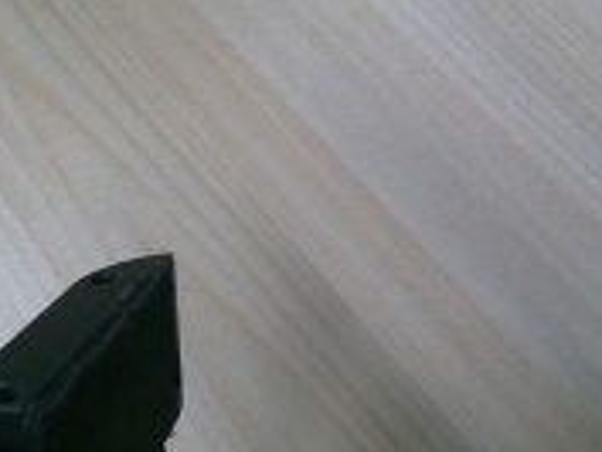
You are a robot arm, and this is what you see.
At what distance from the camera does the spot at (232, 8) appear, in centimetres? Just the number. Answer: 16.1
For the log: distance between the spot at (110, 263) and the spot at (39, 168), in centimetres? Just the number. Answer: 2.6
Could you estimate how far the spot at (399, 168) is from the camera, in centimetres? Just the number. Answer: 14.4
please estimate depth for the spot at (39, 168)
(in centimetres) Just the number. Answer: 15.7
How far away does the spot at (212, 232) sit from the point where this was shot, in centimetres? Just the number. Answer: 14.6
